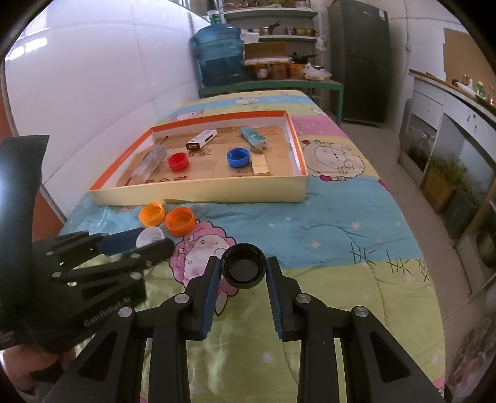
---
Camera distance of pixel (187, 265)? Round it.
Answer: Its depth is about 16 centimeters.
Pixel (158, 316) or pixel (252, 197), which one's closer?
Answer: Closer: pixel (158, 316)
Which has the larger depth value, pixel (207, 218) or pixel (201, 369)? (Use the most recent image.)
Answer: Pixel (207, 218) is farther.
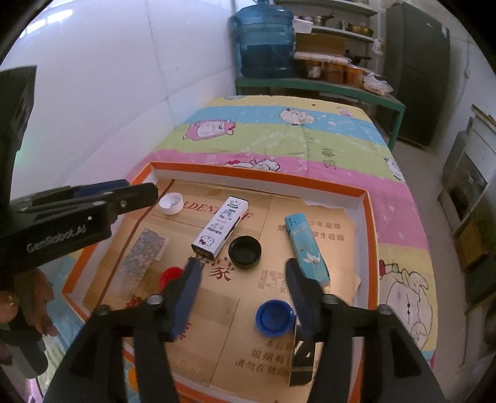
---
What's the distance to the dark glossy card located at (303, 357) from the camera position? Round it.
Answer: The depth is 11 centimeters.
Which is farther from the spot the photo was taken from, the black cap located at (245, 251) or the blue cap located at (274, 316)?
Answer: The black cap is further.
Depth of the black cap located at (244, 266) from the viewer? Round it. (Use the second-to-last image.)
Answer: Its depth is about 12 centimeters.
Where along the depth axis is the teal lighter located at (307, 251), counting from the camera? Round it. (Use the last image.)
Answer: 16 centimeters.
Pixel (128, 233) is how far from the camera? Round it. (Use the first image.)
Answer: I'd estimate 16 centimeters.
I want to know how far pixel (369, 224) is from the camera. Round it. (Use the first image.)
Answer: I'd estimate 16 centimeters.
